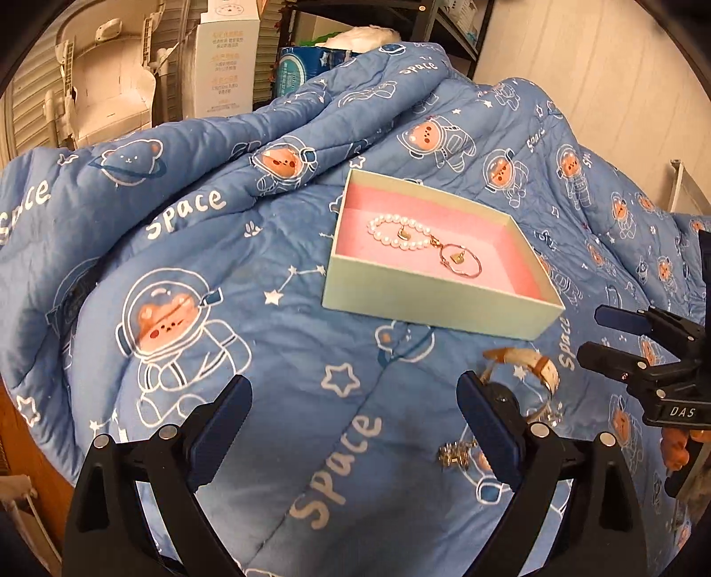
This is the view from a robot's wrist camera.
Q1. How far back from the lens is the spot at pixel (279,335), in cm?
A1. About 16.5 cm

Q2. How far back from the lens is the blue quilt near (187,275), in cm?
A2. About 16.2 cm

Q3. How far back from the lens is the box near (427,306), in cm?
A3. About 18.8 cm

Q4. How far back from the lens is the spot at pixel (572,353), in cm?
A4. About 21.3 cm

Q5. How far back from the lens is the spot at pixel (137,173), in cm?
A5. About 13.7 cm

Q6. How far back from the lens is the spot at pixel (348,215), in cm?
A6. About 28.0 cm

